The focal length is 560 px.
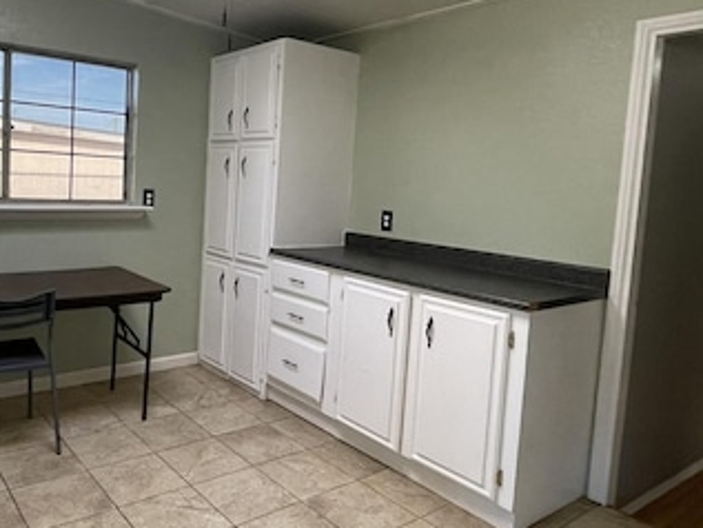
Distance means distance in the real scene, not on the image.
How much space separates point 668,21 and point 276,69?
5.85 ft

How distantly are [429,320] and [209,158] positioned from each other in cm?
190

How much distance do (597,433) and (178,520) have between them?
1.78m

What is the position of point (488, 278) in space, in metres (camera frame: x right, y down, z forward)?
(0.59, 0.05, 2.81)

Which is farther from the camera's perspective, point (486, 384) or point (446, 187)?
point (446, 187)

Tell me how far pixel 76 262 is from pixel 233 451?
56.4 inches

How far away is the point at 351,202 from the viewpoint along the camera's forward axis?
3627 mm

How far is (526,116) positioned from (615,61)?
0.41m

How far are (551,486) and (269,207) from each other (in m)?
1.87

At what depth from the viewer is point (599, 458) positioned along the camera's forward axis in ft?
8.97

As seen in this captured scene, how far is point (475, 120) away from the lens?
301 centimetres

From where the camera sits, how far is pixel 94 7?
290 centimetres

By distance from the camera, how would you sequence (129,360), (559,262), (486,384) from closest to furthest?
1. (486,384)
2. (559,262)
3. (129,360)

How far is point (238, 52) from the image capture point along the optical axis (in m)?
3.34

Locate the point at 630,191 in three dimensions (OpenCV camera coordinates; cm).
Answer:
(107, -31, 255)

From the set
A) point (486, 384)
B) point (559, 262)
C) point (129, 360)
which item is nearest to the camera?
point (486, 384)

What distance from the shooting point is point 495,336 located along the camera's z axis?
2317mm

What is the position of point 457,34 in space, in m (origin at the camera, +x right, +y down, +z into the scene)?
(0.52, -1.21, 3.04)

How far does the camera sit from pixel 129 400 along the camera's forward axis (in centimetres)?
306

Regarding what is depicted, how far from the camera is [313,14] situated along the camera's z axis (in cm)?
324

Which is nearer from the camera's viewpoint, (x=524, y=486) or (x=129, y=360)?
(x=524, y=486)

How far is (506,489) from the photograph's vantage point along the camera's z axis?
7.71 feet
